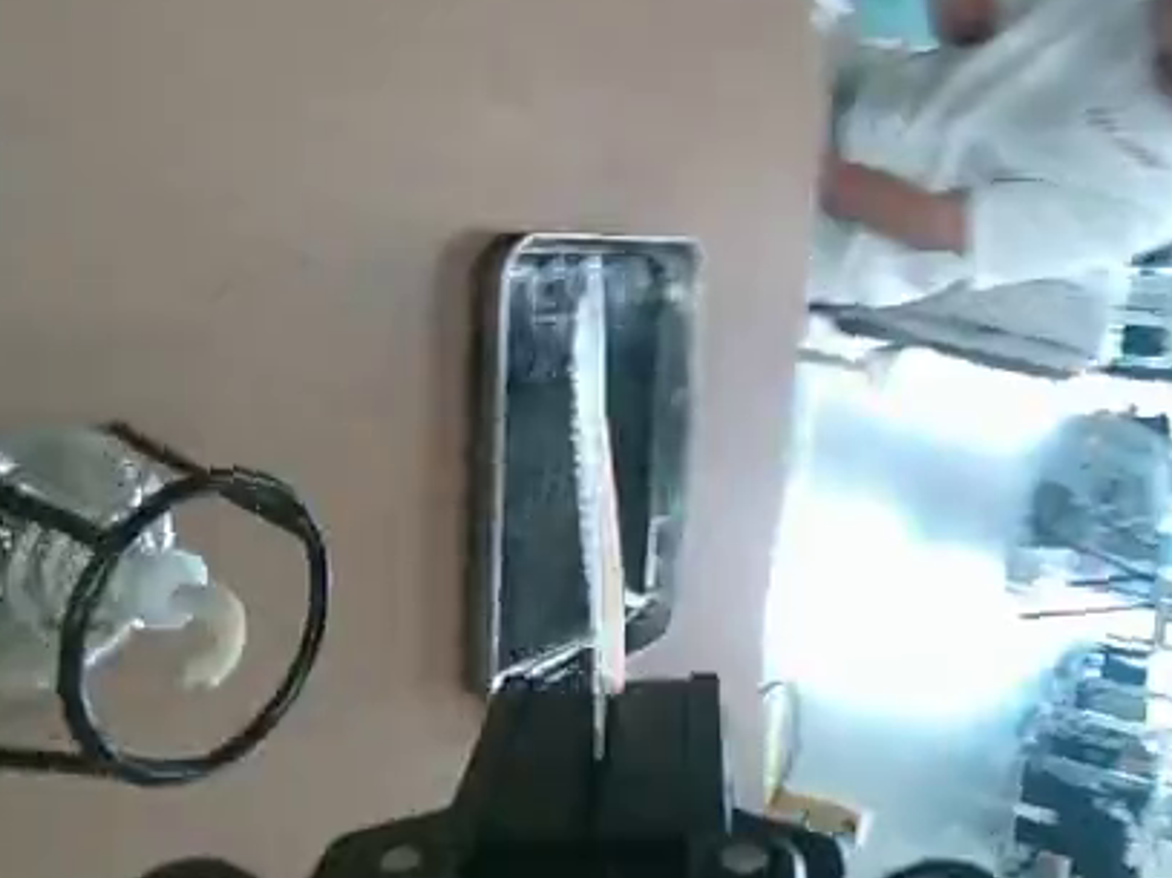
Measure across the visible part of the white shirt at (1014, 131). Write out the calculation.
Real size ~ 36.2 cm
Edges: (1000, 24), (1034, 278)
Size in the image = sqrt((1034 - 1000)**2 + (278 - 24)**2) = 256 px
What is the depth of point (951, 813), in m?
5.196
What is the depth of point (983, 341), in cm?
172.4
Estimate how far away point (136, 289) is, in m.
0.394
